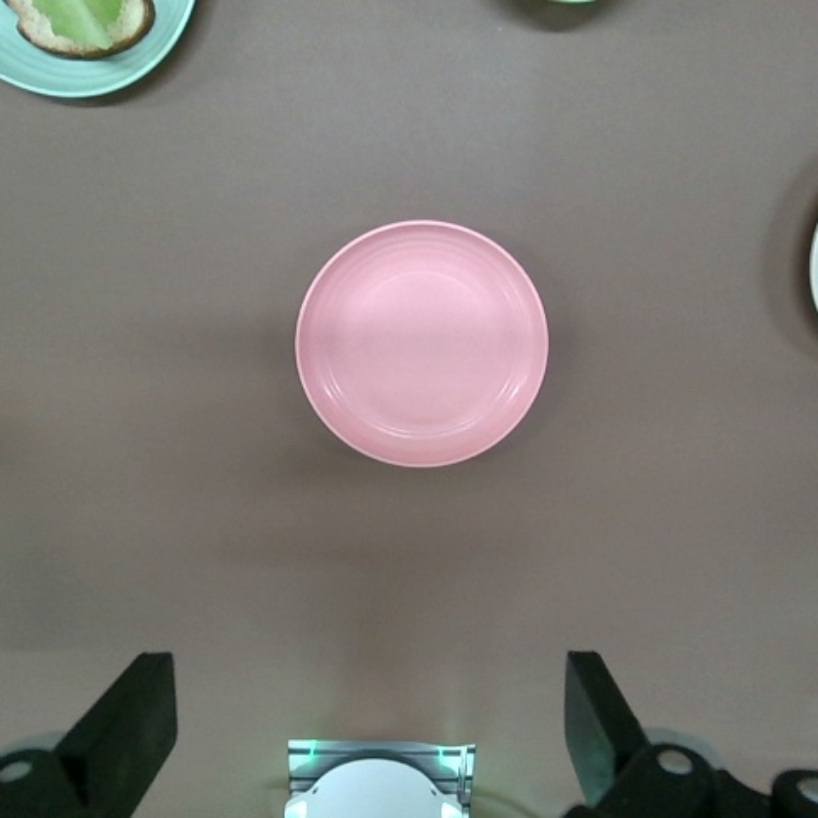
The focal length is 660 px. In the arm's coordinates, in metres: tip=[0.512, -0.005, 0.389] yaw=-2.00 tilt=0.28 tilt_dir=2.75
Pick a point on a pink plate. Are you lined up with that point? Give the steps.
Pink plate: pixel (421, 336)
Spot straight below the gripper: (394, 318)
Gap right in the image ≈ 0.021 m
Gap up in the image ≈ -0.015 m
Image right, in the arm's axes = (cos(yaw), sin(yaw)) = (cos(-2.00), sin(-2.00)) = (-0.416, -0.909)
Image up, in the arm's axes = (-sin(yaw), cos(yaw)) = (0.909, -0.416)
Move = gap right × image right + gap up × image up = 0.021 × (-0.416, -0.909) + (-0.015) × (0.909, -0.416) = (-0.022, -0.013) m
Target = tip + move = (0.512, -0.005) + (-0.022, -0.013) = (0.490, -0.018) m
Distance to move = √((-0.022)² + (-0.013)²) = 0.026 m
Lined up (within 0.02 m)? 0.026 ≥ 0.02, so no
